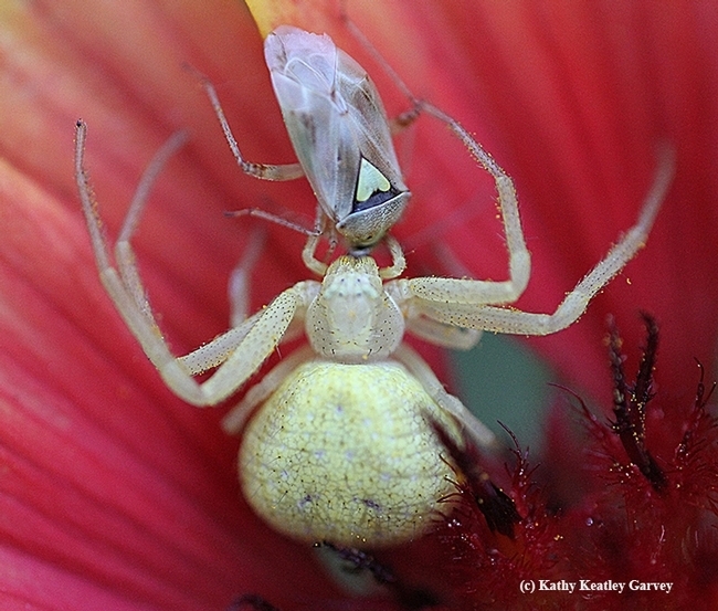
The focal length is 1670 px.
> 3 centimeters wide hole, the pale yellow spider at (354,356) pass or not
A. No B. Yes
B
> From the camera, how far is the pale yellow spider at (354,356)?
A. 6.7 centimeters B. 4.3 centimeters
B
